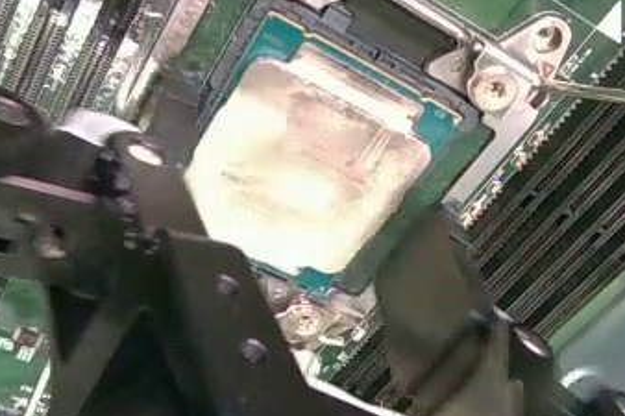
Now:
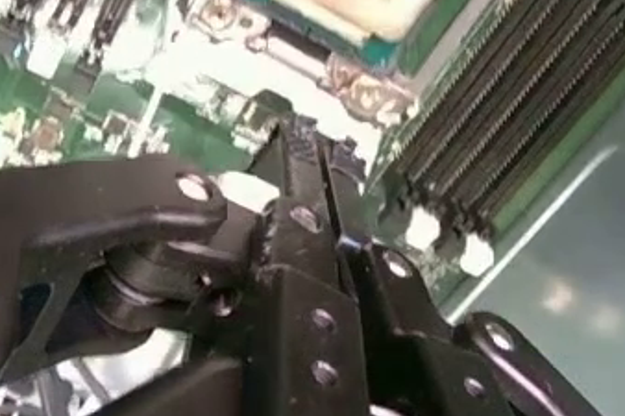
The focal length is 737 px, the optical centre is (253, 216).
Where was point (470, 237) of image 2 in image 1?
out of view
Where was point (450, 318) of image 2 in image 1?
out of view
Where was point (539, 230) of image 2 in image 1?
out of view
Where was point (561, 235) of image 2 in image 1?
out of view
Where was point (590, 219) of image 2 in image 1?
out of view
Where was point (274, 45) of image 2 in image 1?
hidden
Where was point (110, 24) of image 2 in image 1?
hidden
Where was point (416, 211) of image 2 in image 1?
out of view
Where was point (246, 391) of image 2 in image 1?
on the gripper
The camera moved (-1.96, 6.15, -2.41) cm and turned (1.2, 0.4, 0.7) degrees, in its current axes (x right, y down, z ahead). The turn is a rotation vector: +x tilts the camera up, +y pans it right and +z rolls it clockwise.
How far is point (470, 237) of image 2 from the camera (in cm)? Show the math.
Match in image 1: out of view, so can't triangulate
Estimated depth: about 21.9 cm
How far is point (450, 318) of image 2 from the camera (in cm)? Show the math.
Match in image 1: out of view, so can't triangulate
Estimated depth: about 24.5 cm
